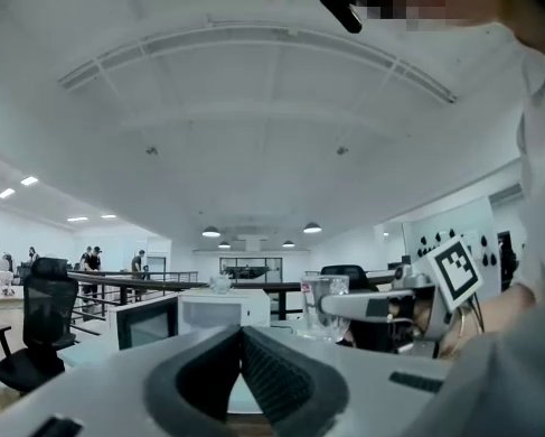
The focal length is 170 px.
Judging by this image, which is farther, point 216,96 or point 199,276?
point 199,276

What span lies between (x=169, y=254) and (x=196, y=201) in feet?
7.428

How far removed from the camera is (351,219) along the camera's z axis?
17.452 feet

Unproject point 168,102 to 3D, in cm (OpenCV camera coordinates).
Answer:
(-151.1, -185.8, 208.0)

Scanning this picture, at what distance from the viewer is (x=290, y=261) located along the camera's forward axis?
27.042ft

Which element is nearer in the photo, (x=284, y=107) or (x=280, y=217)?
(x=284, y=107)

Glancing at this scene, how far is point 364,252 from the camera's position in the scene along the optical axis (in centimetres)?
527.8

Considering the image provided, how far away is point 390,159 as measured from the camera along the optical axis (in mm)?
3651

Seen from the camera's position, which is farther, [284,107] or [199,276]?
[199,276]

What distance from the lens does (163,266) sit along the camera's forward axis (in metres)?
5.179

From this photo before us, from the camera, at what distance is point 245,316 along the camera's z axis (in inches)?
25.78

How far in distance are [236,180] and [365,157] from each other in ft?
10.927

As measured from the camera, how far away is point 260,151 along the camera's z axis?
3.622m

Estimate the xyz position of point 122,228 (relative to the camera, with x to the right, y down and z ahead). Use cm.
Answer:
(-543.8, 20.1, 473.5)

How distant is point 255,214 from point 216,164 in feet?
10.439

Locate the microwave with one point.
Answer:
(212, 313)

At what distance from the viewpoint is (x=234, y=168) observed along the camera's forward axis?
4080mm

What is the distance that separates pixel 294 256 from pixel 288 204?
3317mm
